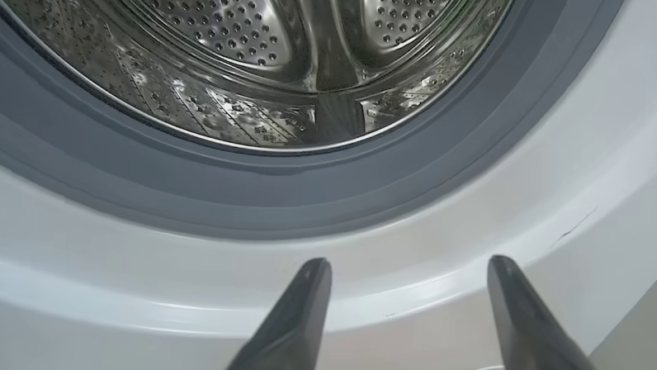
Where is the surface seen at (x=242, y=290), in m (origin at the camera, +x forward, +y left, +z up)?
(0.294, 0.060, -0.075)

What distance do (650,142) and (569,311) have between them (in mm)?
151

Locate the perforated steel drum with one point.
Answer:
(275,16)

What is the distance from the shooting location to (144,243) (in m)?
0.277

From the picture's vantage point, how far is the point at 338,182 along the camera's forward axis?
258 millimetres

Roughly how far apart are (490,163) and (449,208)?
0.041 m

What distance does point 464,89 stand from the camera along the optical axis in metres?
0.244

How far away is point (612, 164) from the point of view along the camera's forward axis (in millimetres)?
217

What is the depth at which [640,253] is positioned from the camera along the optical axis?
239 mm

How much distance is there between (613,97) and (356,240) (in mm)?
178

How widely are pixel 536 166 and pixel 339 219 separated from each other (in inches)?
5.08

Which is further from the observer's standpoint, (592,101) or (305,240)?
(305,240)

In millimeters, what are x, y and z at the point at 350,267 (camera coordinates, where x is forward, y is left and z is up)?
(293, -16, -61)

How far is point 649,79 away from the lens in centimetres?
18.6

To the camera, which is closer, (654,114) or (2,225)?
(654,114)

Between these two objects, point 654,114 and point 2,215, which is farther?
point 2,215

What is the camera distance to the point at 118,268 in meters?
0.287

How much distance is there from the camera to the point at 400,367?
13.47 inches
